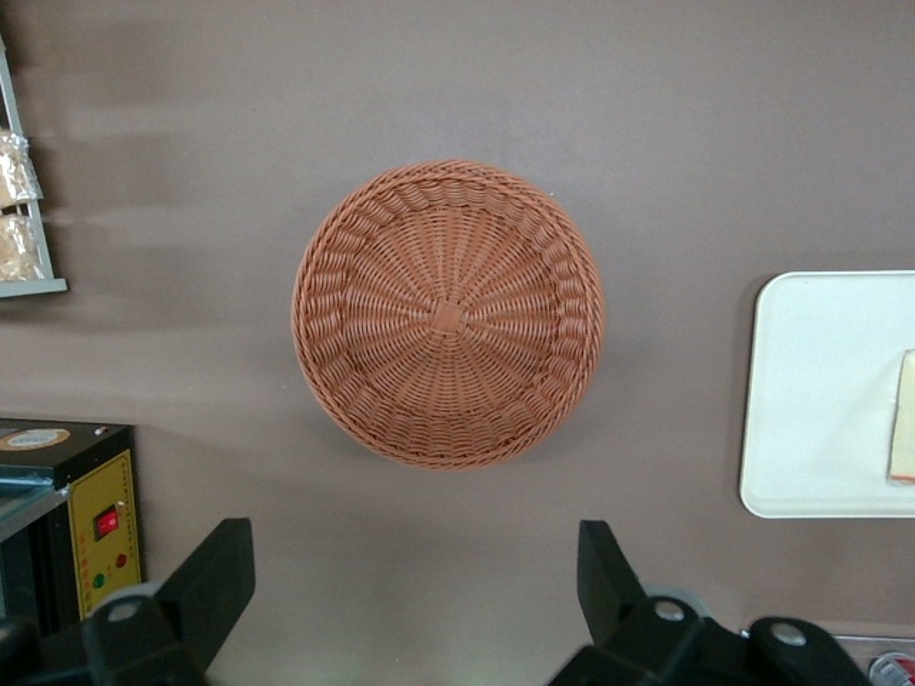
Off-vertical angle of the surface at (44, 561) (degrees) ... 50°
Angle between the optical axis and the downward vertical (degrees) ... 10°
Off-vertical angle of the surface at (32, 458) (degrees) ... 2°
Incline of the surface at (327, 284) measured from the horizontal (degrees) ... 56°
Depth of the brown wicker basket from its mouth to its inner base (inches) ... 2 in
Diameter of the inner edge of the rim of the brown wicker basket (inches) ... 11 in
